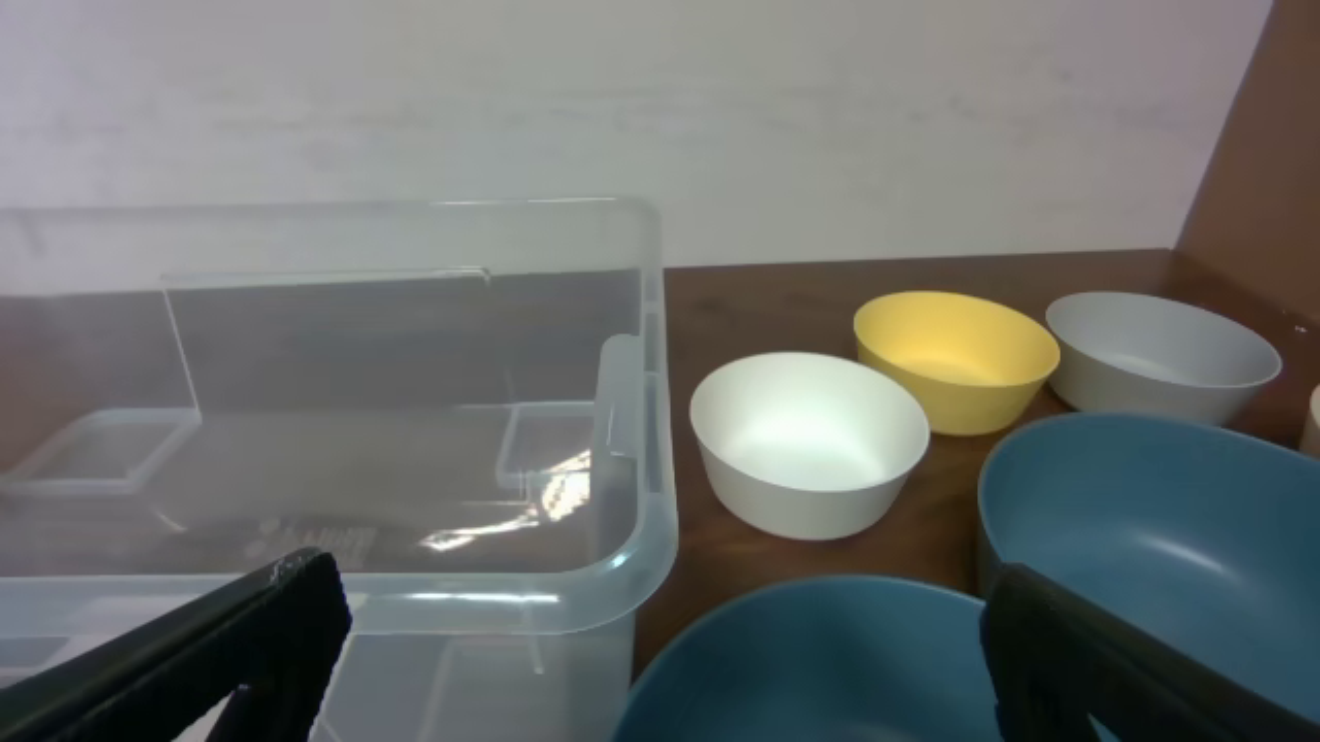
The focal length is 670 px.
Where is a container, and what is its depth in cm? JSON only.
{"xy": [813, 433], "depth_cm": 39.2}
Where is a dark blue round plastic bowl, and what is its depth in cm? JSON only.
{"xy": [1158, 512], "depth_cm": 32.8}
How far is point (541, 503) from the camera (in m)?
0.35
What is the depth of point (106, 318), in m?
0.38
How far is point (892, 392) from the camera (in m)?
0.37
